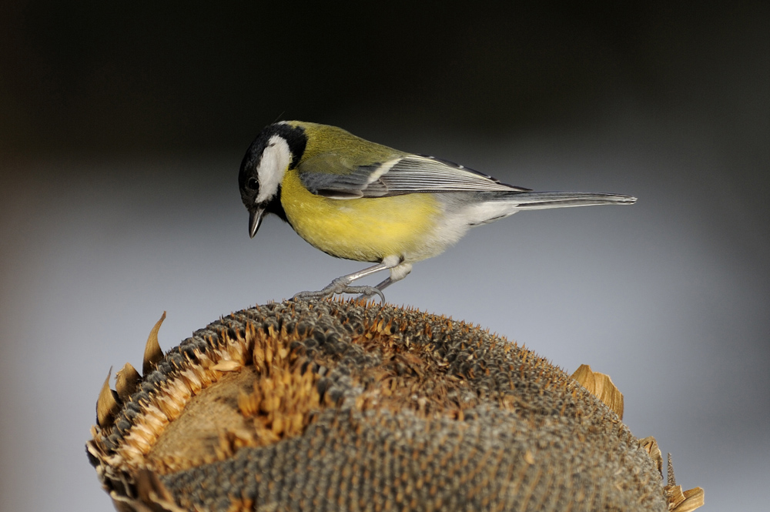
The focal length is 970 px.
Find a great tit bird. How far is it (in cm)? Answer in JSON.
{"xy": [376, 198], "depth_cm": 30.8}
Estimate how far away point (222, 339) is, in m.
0.209
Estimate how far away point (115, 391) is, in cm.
22.0
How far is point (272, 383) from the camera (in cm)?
19.5
